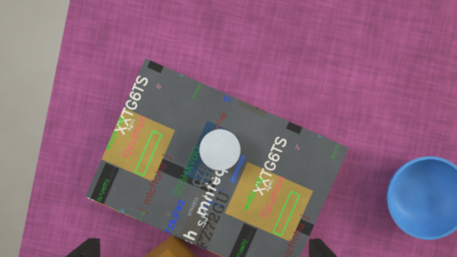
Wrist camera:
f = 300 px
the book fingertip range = 16.3 cm
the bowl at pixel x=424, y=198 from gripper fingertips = 29.0 cm
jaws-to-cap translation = 0.6 cm right, 3.9 cm up, 14.5 cm forward
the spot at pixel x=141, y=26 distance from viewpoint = 33.2 cm
